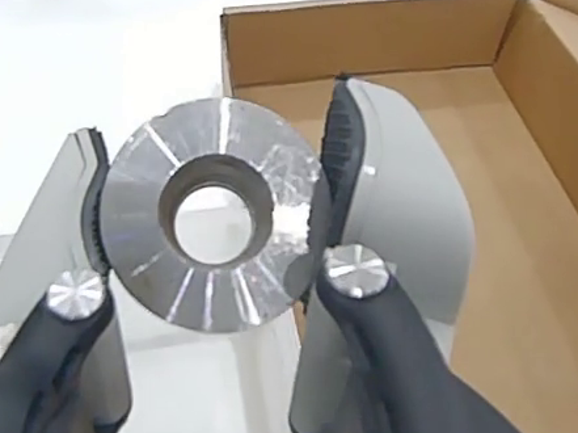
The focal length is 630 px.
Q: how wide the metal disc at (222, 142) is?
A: 1.5 in
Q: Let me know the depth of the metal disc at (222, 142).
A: 4.5 in
